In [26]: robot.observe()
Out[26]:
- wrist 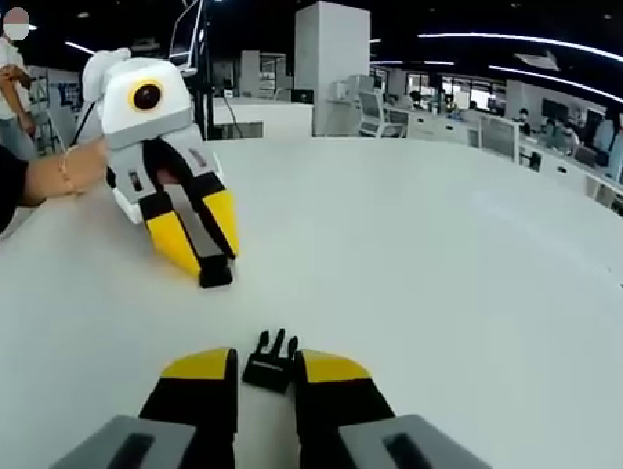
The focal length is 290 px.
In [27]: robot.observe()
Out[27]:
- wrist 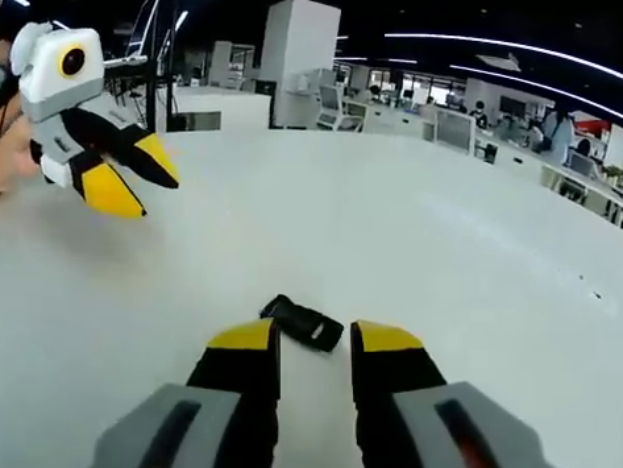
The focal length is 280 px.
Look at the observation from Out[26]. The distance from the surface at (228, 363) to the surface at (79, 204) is 356 mm.
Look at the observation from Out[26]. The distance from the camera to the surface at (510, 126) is 1601 mm.
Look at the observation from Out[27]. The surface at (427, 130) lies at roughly 2084 mm from the camera.
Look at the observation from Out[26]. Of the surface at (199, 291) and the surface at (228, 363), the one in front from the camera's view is the surface at (228, 363).
